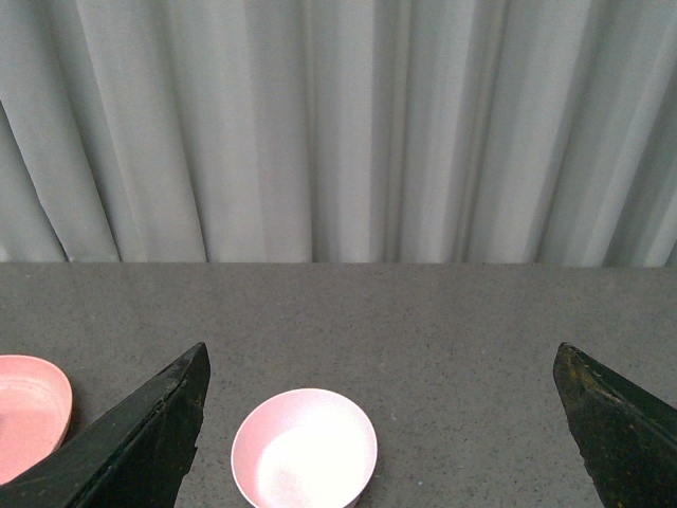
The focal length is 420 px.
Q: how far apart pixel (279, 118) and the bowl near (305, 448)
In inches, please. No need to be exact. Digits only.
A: 16
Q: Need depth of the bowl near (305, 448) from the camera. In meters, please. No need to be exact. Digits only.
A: 0.40
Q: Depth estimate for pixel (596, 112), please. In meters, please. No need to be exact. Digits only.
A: 0.60
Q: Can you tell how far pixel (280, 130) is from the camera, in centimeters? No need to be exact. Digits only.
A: 57
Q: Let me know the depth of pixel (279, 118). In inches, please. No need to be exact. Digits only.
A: 22
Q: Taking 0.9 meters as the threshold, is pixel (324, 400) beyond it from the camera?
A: No
